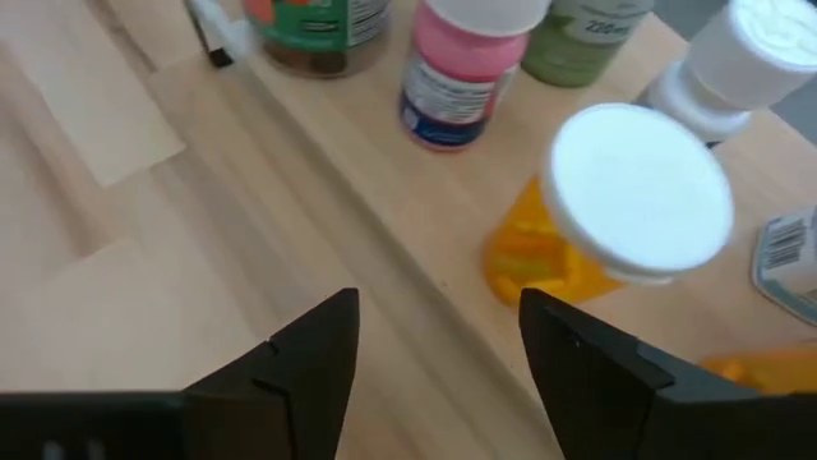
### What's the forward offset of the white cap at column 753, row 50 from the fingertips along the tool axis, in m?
0.038 m.

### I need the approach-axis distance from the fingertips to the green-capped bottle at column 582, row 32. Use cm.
8.7 cm.

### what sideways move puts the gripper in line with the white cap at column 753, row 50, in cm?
9.3 cm right.

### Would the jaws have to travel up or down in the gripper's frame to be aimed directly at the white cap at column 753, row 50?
Up.

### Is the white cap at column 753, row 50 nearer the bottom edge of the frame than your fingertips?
No.

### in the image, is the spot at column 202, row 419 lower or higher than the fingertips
Lower.

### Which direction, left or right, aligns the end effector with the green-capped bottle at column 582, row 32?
Right.

